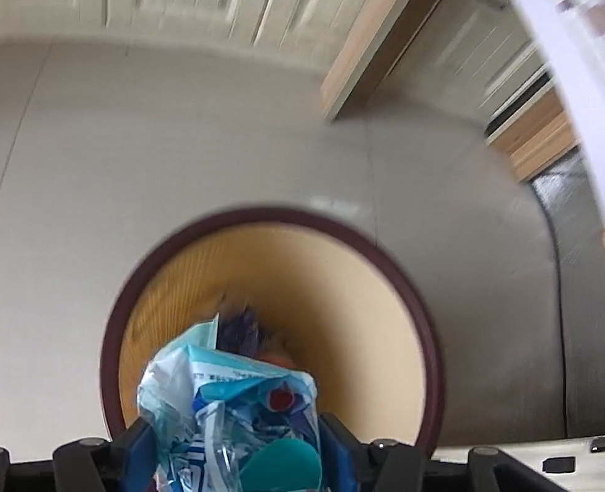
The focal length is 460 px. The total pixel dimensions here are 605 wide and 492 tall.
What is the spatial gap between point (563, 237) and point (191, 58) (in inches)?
42.05

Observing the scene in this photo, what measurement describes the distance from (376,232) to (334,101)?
31.1 centimetres

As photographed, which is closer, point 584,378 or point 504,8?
point 504,8

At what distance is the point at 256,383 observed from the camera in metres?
0.120

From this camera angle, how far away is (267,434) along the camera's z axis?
11.6 cm

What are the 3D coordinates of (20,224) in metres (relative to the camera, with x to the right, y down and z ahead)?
(-0.516, -0.055, 0.744)

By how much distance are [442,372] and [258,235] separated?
6.90 inches

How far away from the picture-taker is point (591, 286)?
1.025 m

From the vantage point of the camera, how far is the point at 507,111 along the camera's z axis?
118.0 cm

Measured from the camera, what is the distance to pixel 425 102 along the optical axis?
47.63 inches

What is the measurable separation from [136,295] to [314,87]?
0.936m

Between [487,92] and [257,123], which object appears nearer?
[257,123]

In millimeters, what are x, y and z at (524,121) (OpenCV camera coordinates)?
(613, -355, 1137)

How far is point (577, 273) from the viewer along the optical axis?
42.43 inches

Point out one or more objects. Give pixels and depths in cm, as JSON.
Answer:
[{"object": "round waste bin", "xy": [414, 297], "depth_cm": 35.1}]

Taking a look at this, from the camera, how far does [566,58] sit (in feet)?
1.118

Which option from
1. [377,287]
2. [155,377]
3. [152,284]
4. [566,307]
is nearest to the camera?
[155,377]

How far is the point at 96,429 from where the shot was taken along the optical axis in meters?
0.654
